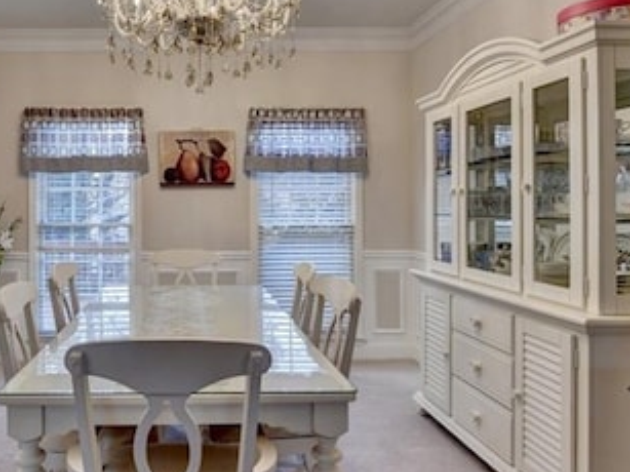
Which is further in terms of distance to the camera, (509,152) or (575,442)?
(509,152)

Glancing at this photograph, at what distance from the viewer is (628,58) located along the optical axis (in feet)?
8.74

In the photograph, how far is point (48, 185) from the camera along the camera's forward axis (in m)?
5.26

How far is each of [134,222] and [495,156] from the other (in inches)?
118

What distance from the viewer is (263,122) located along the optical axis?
539 centimetres

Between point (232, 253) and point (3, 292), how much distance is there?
3.20 m

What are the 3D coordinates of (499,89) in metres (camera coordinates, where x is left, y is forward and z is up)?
(-0.85, 3.35, 0.70)

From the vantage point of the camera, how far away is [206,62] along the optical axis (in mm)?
5082

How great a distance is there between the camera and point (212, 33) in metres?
2.90

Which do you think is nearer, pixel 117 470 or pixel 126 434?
pixel 117 470

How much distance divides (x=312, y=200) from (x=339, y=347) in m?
3.10

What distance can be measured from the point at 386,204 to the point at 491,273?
2.29m

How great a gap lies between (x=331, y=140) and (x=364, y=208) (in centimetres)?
63

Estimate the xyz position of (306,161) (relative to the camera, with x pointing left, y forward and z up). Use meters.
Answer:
(0.09, 5.48, 0.61)

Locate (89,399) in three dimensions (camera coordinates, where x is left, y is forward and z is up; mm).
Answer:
(591, 1708, -426)

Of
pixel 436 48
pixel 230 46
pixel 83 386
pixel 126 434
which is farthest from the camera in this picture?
pixel 436 48

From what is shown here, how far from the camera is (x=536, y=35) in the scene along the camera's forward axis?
3.79m

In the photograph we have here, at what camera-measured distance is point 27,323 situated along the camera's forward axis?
8.73ft

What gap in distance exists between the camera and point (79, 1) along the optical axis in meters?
4.37

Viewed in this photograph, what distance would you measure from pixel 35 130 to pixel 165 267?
75.0 inches

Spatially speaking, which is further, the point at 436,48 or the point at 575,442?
the point at 436,48

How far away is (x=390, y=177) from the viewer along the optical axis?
18.8 ft

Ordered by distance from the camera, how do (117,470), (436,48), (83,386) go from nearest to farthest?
1. (83,386)
2. (117,470)
3. (436,48)
